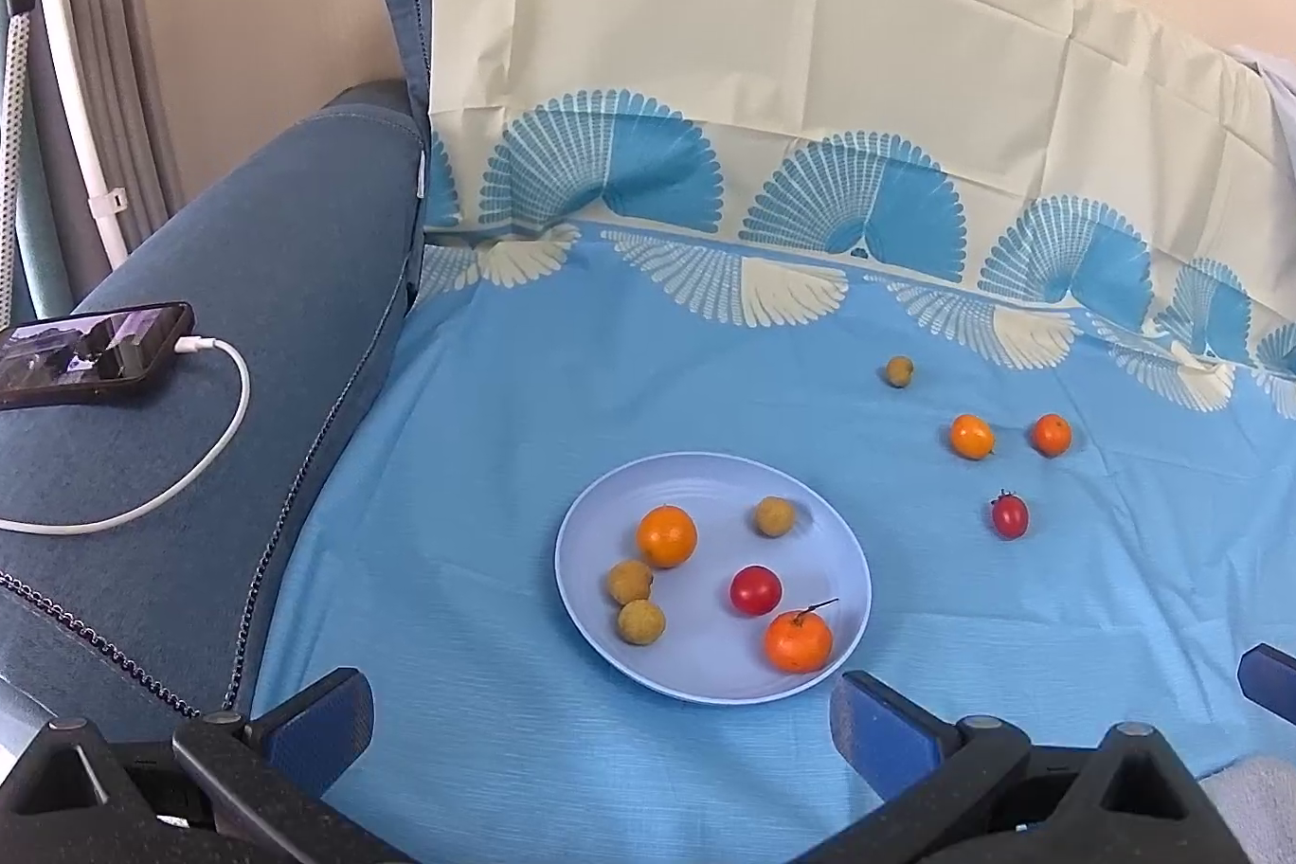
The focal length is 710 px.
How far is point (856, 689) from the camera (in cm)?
12.8
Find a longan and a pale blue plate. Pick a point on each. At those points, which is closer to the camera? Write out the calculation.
Longan: pixel (900, 369), depth ≈ 59.6 cm
Pale blue plate: pixel (826, 550), depth ≈ 45.5 cm
Comparison: 45.5 < 59.6
Answer: pale blue plate
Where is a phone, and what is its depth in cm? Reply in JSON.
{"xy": [72, 355], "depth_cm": 30.3}
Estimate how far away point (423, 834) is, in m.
0.320
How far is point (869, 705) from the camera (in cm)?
12.2
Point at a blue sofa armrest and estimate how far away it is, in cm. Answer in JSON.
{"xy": [153, 459], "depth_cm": 29.7}
